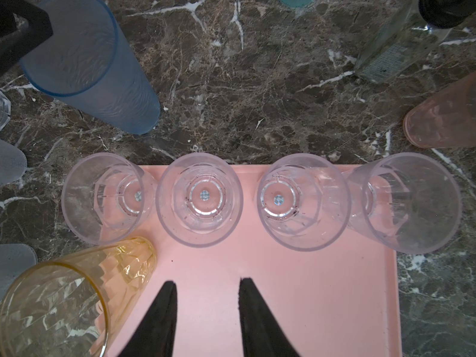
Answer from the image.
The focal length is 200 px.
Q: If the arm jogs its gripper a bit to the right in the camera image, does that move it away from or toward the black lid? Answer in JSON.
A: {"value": "toward"}
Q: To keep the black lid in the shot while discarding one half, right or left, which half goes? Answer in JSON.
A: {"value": "left"}
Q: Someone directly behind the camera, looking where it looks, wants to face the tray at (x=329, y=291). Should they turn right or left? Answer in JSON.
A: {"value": "right"}
